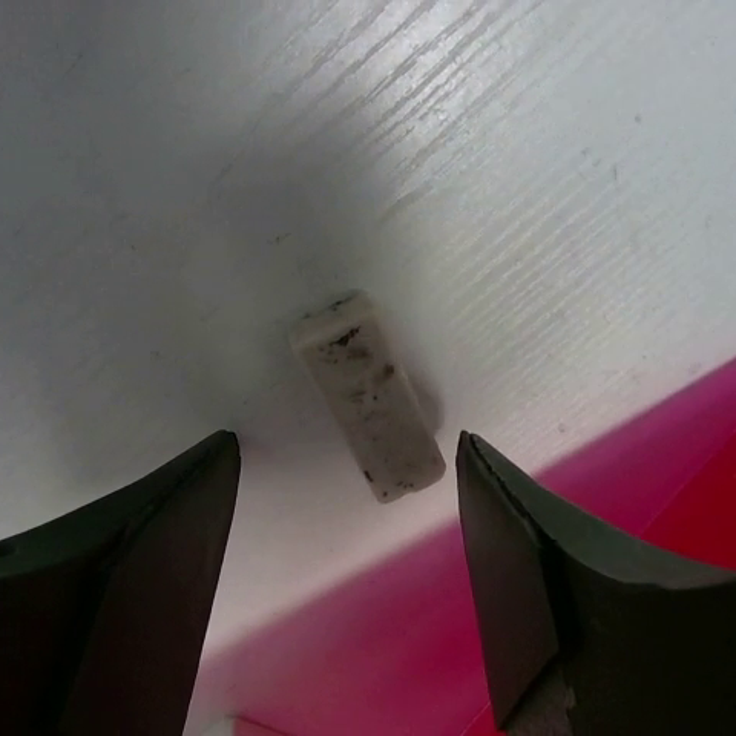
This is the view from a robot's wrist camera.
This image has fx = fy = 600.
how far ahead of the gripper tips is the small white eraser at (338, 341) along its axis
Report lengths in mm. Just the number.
7
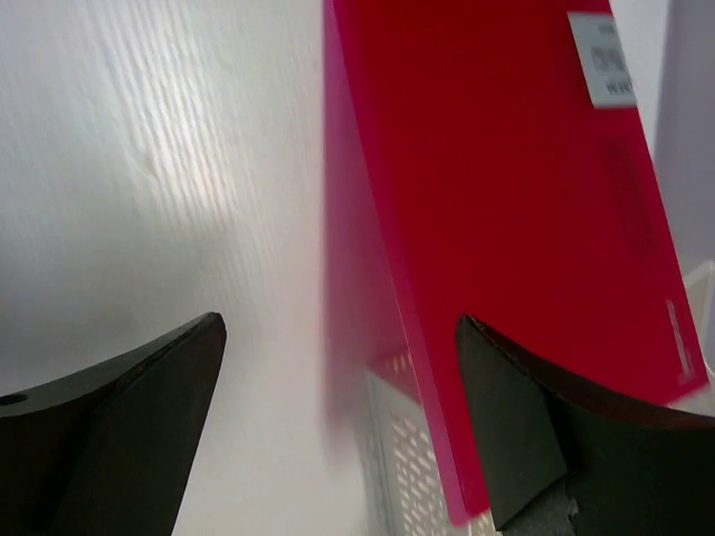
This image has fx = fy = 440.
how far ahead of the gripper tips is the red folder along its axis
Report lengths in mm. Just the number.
119
